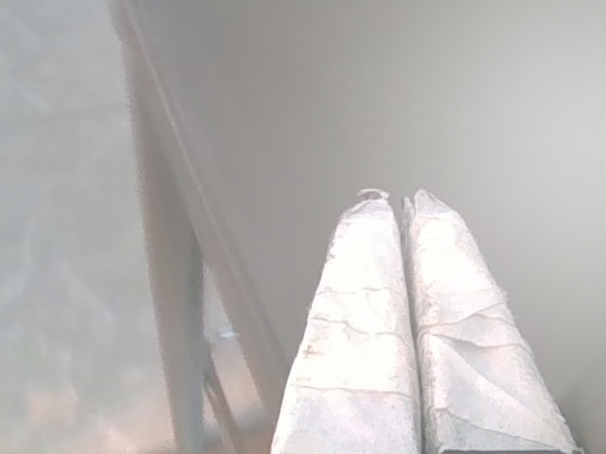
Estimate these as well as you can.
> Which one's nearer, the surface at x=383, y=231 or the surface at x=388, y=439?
The surface at x=388, y=439.
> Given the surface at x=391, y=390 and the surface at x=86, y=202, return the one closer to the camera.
The surface at x=391, y=390.
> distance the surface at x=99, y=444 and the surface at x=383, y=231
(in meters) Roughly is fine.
0.77 metres.
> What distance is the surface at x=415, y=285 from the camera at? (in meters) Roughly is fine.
0.11 metres.
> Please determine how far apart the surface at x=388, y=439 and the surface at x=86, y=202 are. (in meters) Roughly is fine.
1.03 metres.
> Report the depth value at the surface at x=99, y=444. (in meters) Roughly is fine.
0.81 metres.
